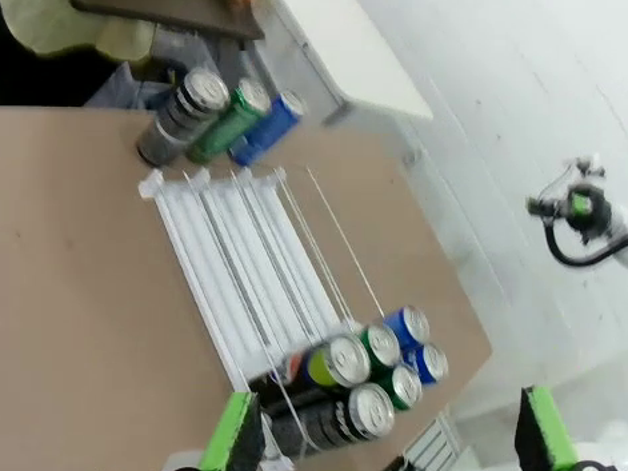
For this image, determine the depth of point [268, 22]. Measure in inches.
99.3 in or so.
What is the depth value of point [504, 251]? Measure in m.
Around 1.845 m.
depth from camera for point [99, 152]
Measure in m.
Somewhere near 0.549 m.
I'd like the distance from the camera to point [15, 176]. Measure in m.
Depth: 0.453 m.
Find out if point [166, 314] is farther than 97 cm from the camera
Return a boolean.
False
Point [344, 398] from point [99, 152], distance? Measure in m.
Estimated: 0.404 m.
